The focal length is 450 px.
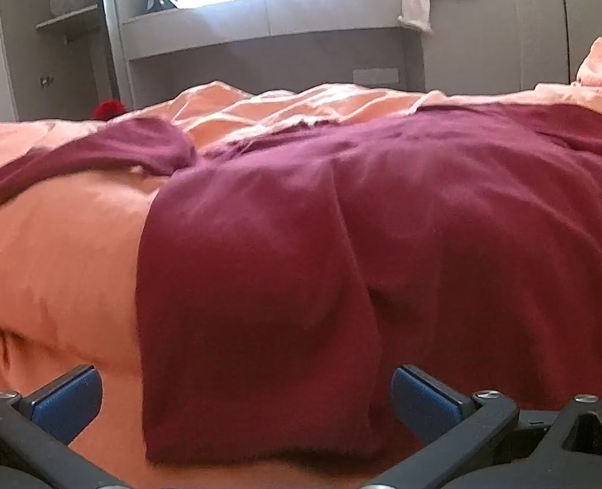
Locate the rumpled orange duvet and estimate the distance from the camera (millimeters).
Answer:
[0, 237], 334 millimeters

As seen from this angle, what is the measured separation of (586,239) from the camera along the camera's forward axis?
27.1cm

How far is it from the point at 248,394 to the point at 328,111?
0.565m

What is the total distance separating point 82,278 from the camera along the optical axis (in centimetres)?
30.0

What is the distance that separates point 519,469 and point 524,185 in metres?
0.292

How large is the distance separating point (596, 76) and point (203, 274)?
805 millimetres

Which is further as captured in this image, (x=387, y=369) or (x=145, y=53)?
(x=145, y=53)

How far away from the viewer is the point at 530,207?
0.935ft

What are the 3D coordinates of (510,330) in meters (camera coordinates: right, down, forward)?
(0.130, 0.051, 0.251)

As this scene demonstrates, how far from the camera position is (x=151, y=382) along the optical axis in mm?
261

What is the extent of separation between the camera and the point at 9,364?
1.044 feet

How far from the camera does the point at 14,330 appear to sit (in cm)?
34.0

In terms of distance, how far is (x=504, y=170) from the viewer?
32.5 cm

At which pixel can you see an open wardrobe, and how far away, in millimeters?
(44, 0), 1879 millimeters

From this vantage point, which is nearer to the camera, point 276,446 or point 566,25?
point 276,446

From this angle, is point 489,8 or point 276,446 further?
point 489,8

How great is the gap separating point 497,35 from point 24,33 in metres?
2.290

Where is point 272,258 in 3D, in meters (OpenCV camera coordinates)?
(-0.017, 0.009, 0.273)

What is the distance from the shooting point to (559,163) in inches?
12.76
